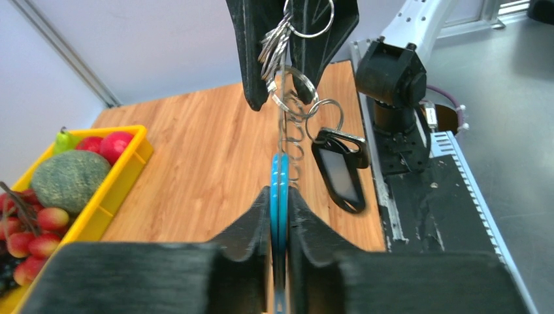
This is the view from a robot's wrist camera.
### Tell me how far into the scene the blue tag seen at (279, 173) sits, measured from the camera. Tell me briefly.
The z-distance from the camera to the blue tag seen at (279, 173) is 12 cm.

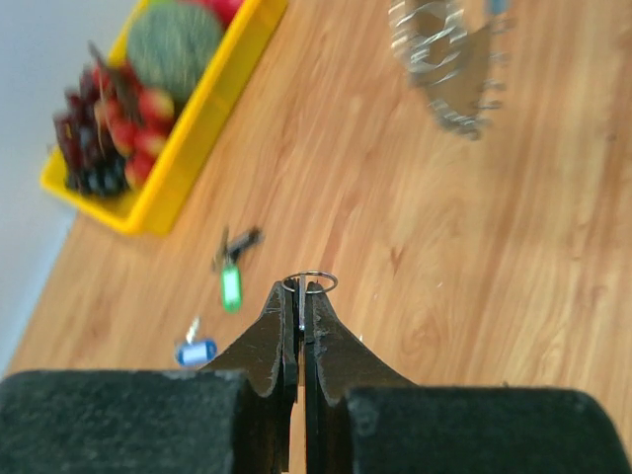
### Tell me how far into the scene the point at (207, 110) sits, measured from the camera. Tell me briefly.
The z-distance from the camera to the point at (207, 110) is 49 cm.

